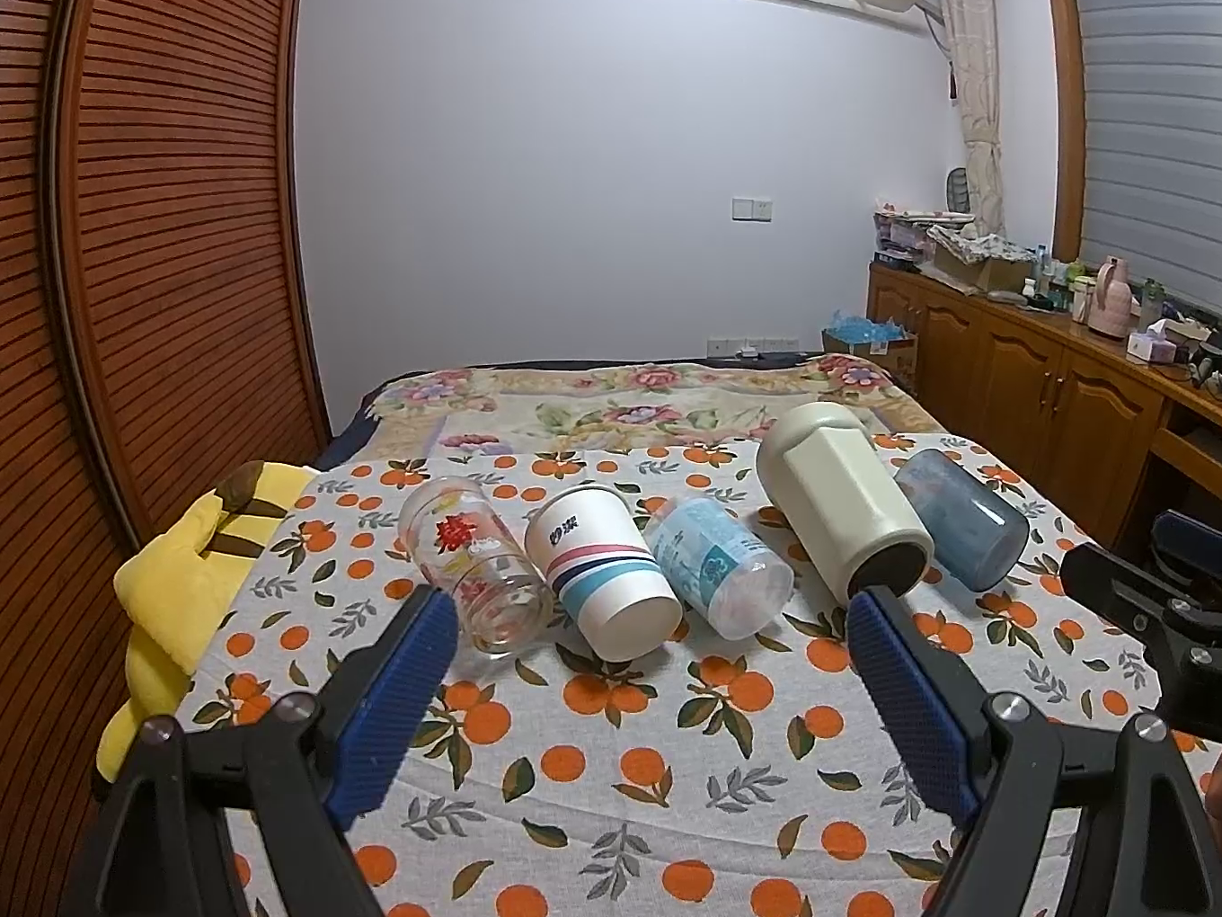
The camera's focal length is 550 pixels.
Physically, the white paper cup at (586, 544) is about 10.3cm in length.
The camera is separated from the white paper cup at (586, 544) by 29.0cm.
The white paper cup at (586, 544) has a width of 5.5cm.
